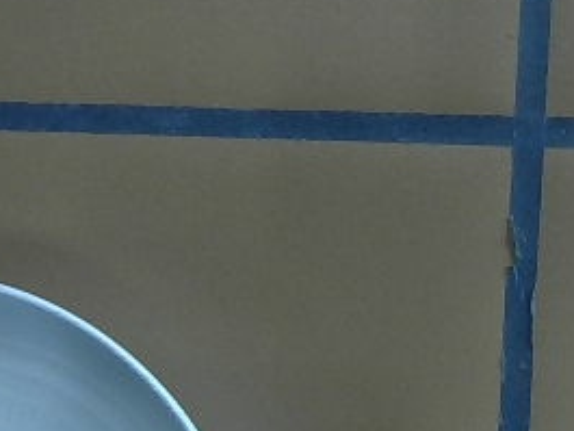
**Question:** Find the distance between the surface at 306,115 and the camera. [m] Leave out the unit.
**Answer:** 0.346

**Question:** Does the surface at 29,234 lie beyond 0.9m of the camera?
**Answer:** No

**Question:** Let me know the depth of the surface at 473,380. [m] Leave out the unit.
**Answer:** 0.330

